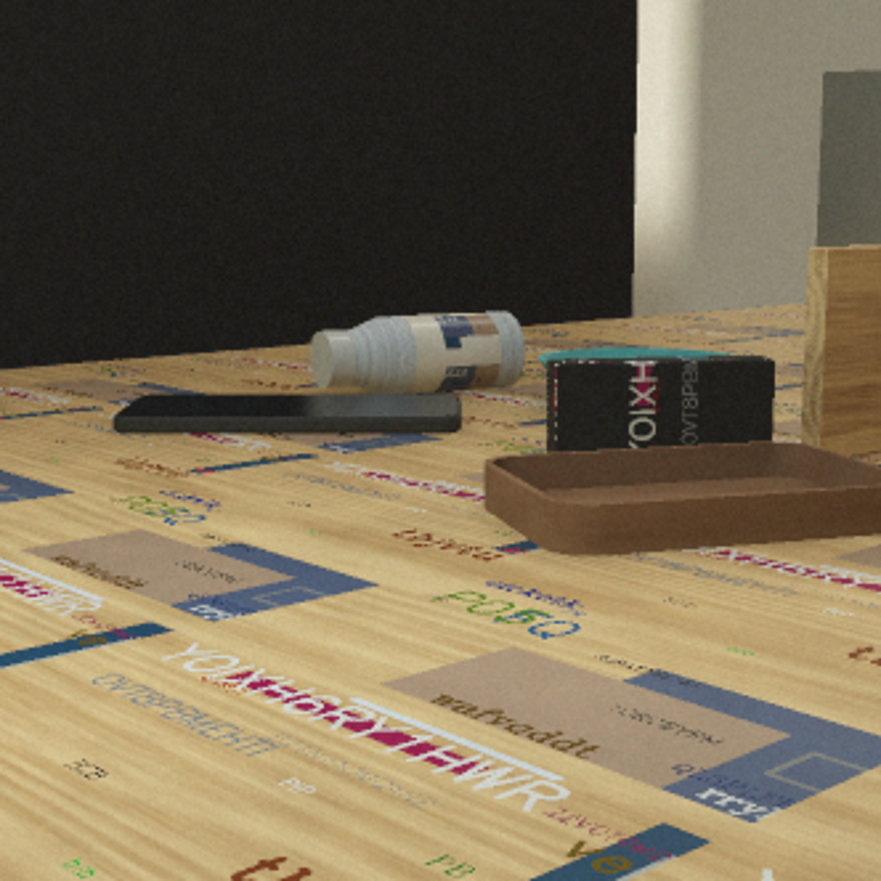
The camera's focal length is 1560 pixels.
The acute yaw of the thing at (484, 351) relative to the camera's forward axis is 62 degrees.
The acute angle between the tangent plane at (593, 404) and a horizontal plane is 90 degrees.
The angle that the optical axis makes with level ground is 10 degrees.
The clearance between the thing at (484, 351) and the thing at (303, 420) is 1.0 in.
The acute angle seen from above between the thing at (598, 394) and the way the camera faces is 80 degrees.
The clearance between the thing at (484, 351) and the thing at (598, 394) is 7.7 in.
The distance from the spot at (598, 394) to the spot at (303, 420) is 6.1 in.
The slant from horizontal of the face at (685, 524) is 90 degrees.
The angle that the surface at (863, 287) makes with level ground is 90 degrees.
